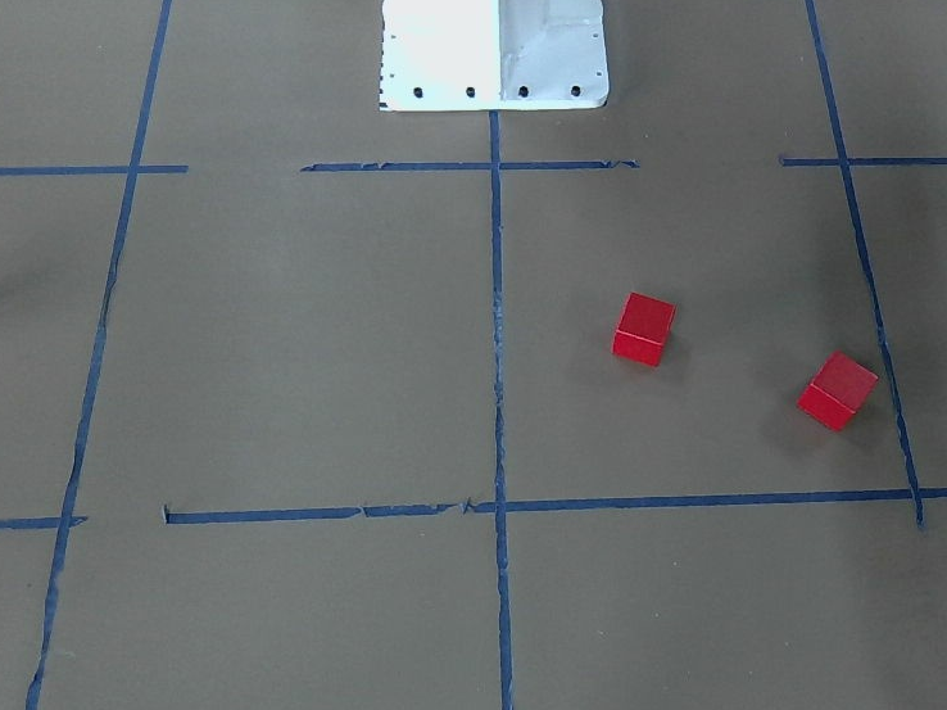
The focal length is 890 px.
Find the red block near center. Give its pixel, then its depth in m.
(643, 330), 0.862 m
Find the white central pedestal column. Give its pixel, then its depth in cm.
(471, 19), 100.2 cm
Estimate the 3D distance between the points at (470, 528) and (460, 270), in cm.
28.3
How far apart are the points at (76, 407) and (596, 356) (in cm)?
50.9
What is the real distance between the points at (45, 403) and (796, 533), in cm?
73.2
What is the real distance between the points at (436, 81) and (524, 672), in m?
0.67
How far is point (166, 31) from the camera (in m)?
1.06
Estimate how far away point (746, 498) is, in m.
0.85
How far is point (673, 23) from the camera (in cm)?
110.3
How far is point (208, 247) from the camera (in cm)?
93.7
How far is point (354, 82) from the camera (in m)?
1.04
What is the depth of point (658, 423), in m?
0.88
